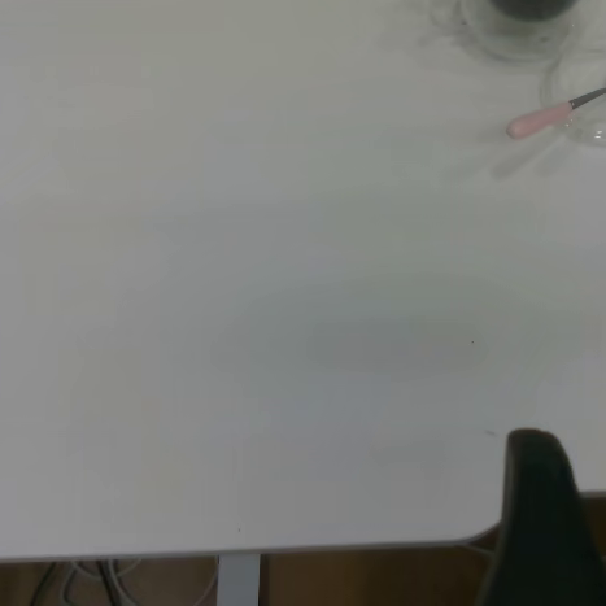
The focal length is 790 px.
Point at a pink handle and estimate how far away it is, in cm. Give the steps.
Pixel: (527, 125)
Edge pixels: (507, 132), (571, 110)
Span in pixels = sqrt((571 - 507)^2 + (132 - 110)^2) = 68 px
Physical span ≈ 4.8 cm
Distance from the camera = focal length * physical span / span in pixels = 790 * 4.8 / 68 = 55.8 cm
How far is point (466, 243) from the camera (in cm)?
52.6
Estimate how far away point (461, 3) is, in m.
0.612
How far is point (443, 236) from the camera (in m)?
0.529
